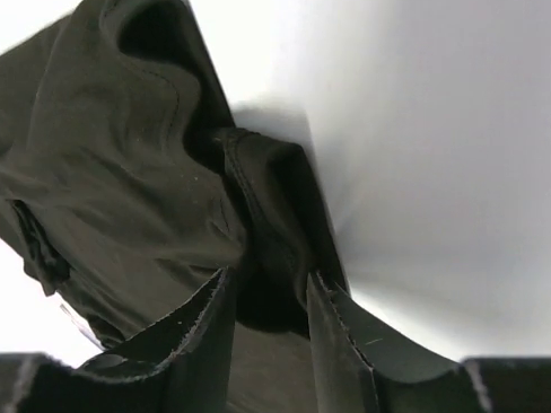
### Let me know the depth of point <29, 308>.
905 mm.

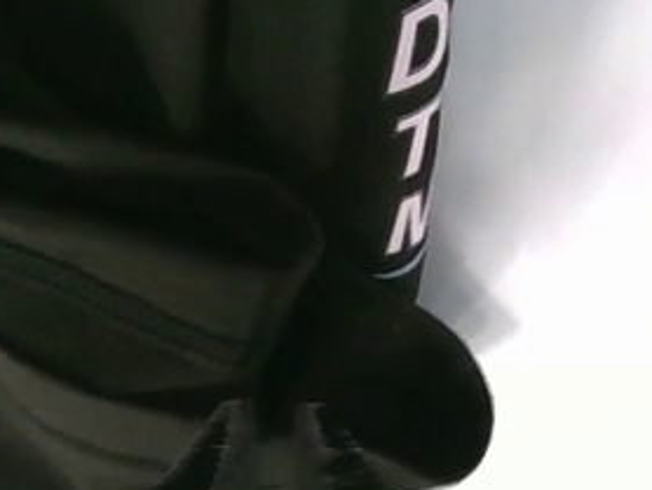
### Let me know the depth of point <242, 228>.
147 mm.

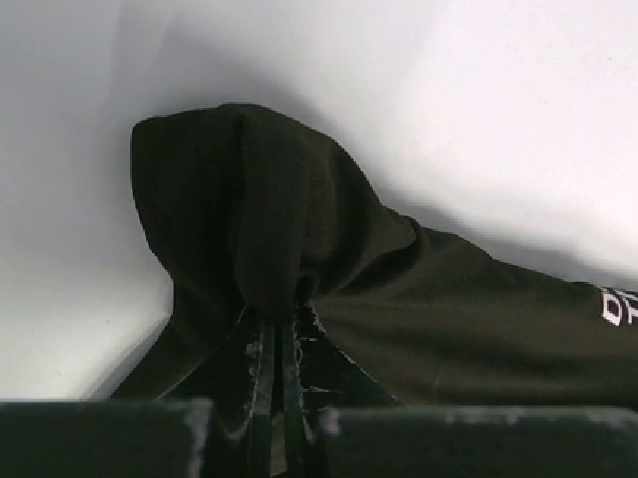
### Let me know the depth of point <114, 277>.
132 mm.

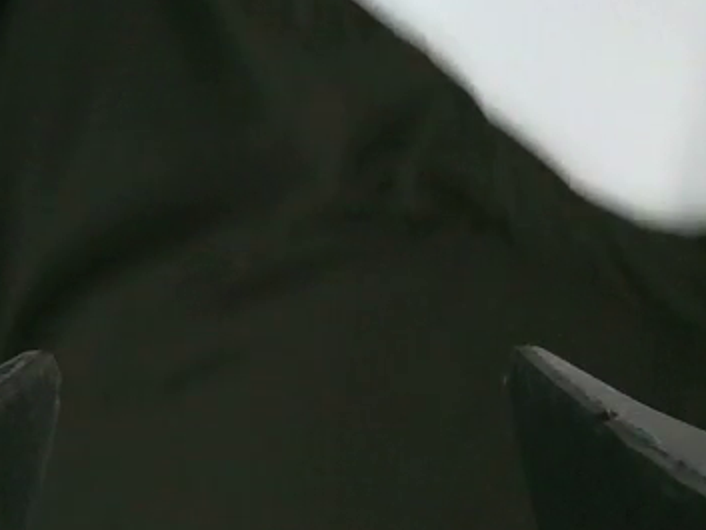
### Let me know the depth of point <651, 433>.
104 mm.

